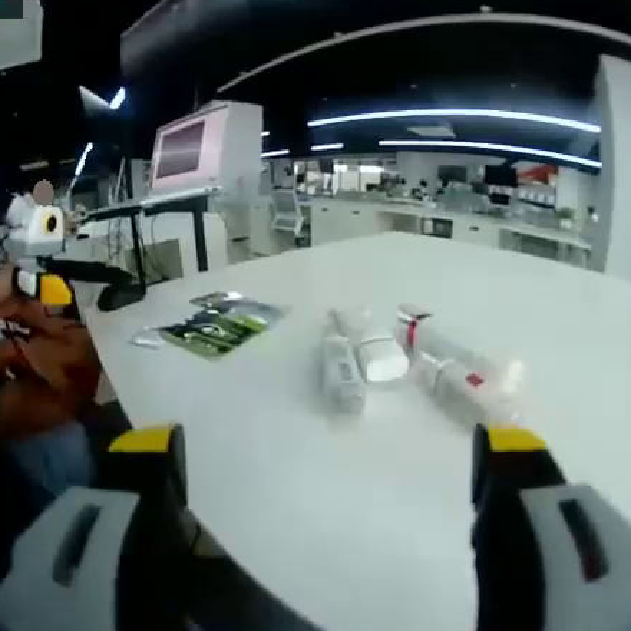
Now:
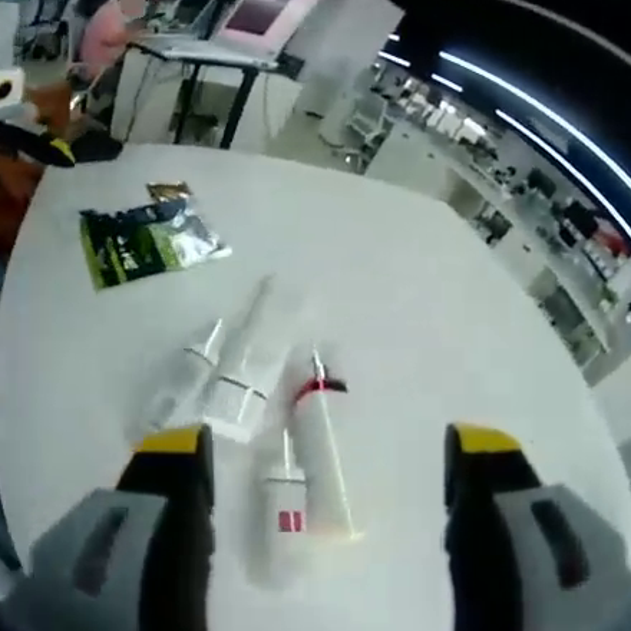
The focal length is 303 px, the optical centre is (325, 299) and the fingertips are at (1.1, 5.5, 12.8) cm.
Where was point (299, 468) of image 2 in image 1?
[448, 358]
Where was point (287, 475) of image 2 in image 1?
[446, 363]
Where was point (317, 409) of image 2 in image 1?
[428, 328]
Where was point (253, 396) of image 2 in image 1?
[389, 340]
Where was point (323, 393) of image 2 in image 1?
[422, 322]
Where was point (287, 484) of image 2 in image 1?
[450, 367]
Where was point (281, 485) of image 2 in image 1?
[448, 369]
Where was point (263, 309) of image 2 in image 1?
[345, 319]
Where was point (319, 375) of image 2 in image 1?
[412, 317]
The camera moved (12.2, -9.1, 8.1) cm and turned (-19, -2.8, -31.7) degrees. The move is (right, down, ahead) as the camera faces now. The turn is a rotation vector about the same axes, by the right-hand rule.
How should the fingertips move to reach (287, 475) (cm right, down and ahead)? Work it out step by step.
In image 1: (446, 363)
Lens distortion: too large to triangulate
Depth by eye ~ 17.8 cm
Right of the camera ~ -2.5 cm
Down from the camera ~ 11.9 cm
Offset = (right, down, depth) - fingertips = (-2.5, 11.9, 17.8) - (1.1, 5.5, 12.8) = (-3.6, 6.4, 5.0) cm
If I closed now, would that point be between the fingertips? no
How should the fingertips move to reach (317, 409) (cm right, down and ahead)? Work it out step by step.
In image 1: (428, 328)
Lens distortion: small
Corrected for the turn = (428, 328) rotated by (19, 2.8, 31.7) degrees = (440, 286)
Shift in x = 440 - 317 = 123 px
Pixels from centre = 440 - 325 = 115 px
Depth = (focal length * move right - pixels from centre * move ahead) / shift = (303 * 12.2 - 115 * 8.1) / 123 = (3696.6 - 931.5) / 123 = 2765.1 / 123 = 22.5 cm
Right of the camera ~ -0.6 cm
Down from the camera ~ 8.6 cm
Offset = (right, down, depth) - fingertips = (-0.6, 8.6, 22.5) - (1.1, 5.5, 12.8) = (-1.7, 3.1, 9.7) cm
If I closed now, would that point be between the fingertips? no
